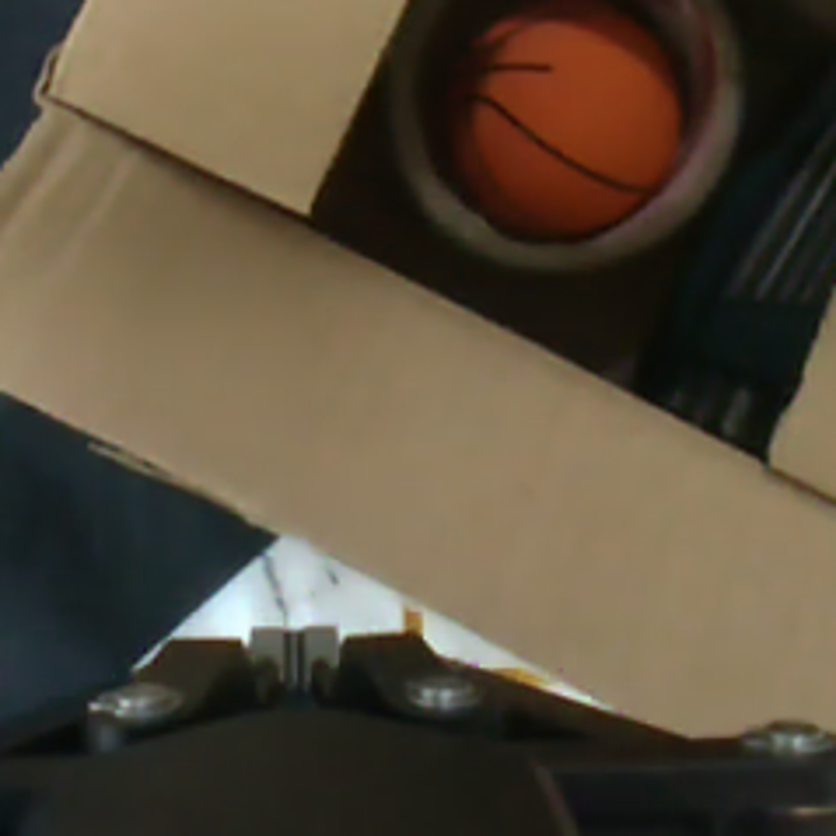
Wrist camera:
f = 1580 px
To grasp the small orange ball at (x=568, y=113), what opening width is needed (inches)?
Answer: approx. 2.3 inches
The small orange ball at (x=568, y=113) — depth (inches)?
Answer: approx. 15.0 inches
